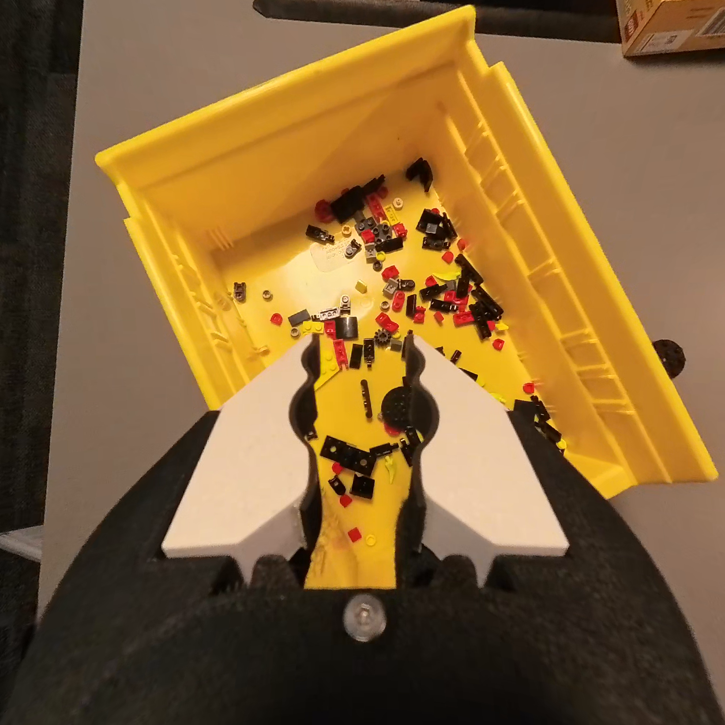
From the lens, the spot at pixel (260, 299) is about 276 mm away.
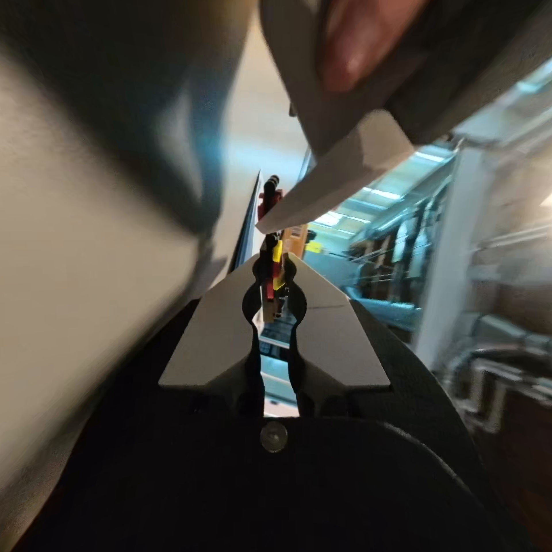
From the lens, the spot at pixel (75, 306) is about 48 mm away.
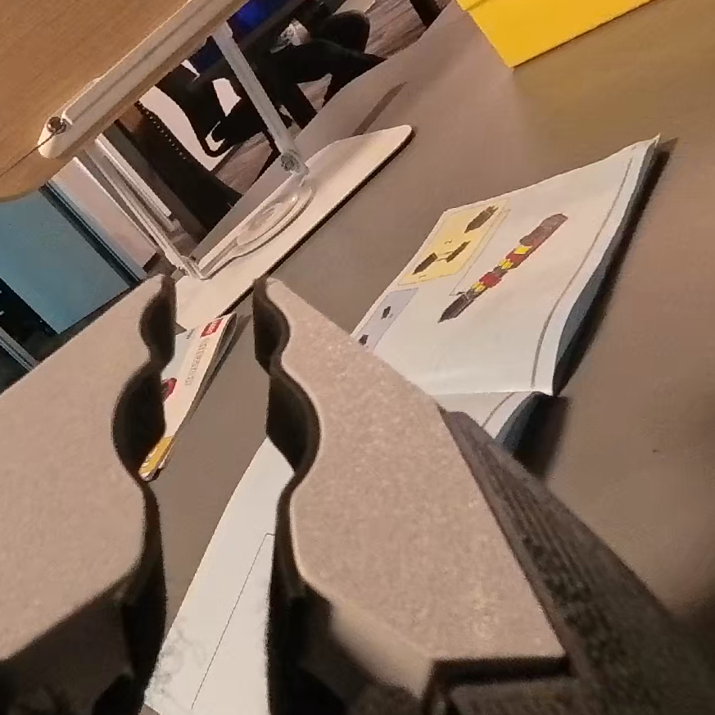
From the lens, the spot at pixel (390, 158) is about 490 mm away.
